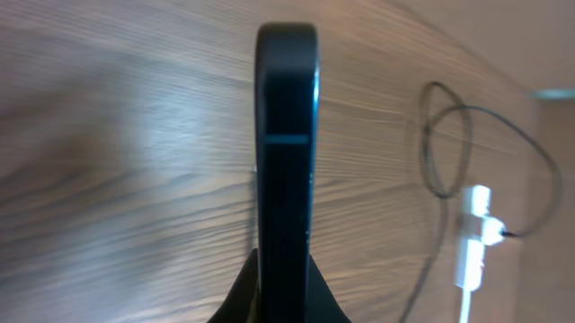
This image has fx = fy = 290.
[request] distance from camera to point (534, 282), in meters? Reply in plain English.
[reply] Seen from the camera, point (534, 282) lies at a depth of 0.797 meters.
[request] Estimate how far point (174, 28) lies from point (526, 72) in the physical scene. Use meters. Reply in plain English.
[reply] The distance separating point (526, 72) and point (174, 28) is roughly 0.749 meters.
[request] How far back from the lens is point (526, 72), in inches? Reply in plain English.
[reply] Measured from the camera, point (526, 72) is 25.4 inches away.
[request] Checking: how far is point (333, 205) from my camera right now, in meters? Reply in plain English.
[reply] Along the camera's viewing axis, point (333, 205) is 0.366 meters out.
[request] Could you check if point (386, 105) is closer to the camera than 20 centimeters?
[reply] No
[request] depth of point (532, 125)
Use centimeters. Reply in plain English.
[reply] The depth of point (532, 125) is 78.4 centimeters.
